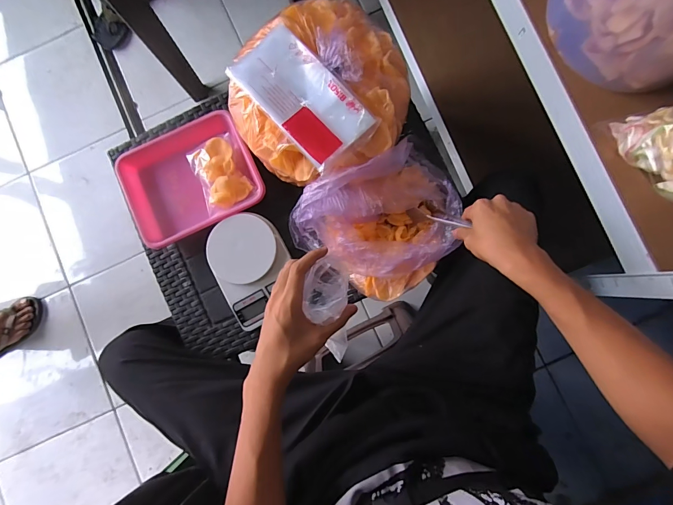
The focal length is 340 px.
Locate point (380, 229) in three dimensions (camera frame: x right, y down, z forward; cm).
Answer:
(7.2, -3.9, 56.8)

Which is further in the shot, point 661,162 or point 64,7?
point 64,7

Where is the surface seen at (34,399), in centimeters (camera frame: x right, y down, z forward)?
(-89.7, 43.5, 102.4)

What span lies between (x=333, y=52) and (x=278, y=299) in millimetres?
355

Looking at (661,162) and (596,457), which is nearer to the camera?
(661,162)

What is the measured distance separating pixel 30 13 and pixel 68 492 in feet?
5.120

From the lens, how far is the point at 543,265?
1.200 feet

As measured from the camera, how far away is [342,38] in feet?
1.548

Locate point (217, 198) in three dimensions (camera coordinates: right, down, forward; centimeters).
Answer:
(-20.5, -9.2, 59.1)

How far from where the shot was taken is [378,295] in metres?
0.538

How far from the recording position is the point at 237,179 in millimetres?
586

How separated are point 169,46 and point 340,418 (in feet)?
3.249

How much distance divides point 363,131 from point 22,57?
1.380m

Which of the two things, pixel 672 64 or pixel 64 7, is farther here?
pixel 64 7

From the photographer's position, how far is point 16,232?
1324 millimetres

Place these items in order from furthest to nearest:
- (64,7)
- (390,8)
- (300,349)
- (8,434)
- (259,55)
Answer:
1. (64,7)
2. (8,434)
3. (390,8)
4. (259,55)
5. (300,349)

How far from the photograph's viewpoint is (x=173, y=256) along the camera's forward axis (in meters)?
0.624

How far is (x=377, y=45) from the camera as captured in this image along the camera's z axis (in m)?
0.514

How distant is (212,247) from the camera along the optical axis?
573mm

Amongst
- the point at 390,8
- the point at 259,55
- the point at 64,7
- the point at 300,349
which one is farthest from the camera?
the point at 64,7

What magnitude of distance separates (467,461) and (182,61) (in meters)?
1.133

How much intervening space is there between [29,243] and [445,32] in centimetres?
162.8

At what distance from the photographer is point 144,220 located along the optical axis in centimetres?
59.8
